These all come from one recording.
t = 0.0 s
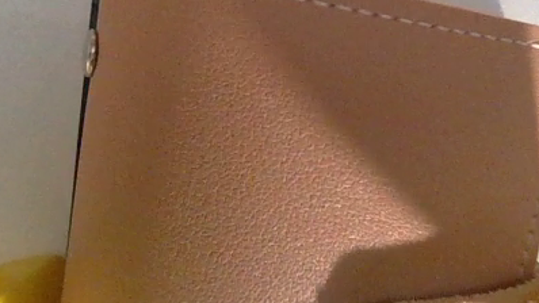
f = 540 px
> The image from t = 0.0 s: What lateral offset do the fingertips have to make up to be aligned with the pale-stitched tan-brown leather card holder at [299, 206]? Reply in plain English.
0.1 cm to the left to line up with the pale-stitched tan-brown leather card holder at [299, 206].
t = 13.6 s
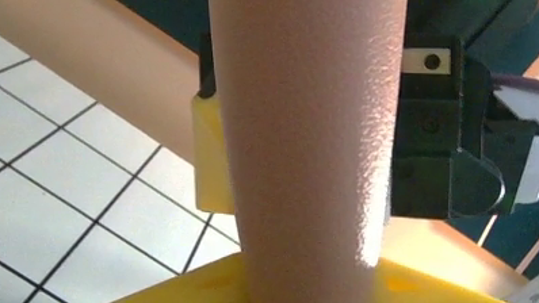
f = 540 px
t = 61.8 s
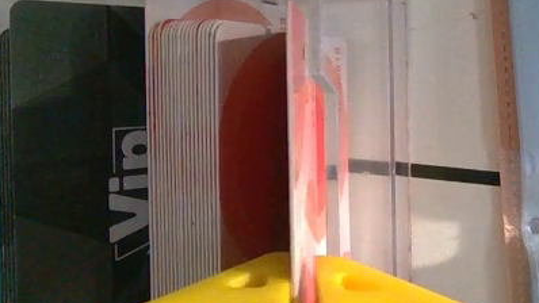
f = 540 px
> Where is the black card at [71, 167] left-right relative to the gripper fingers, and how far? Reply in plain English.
Roughly 5.0 cm to the left.
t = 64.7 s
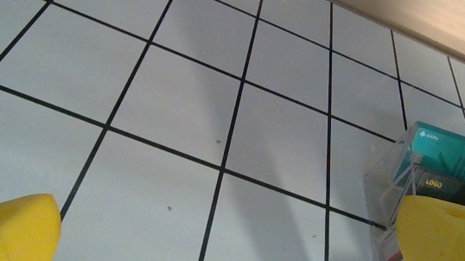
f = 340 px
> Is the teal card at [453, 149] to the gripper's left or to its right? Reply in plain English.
Right, judging by the image.
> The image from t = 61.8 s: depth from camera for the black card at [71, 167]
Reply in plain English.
I'd say 11.3 cm.
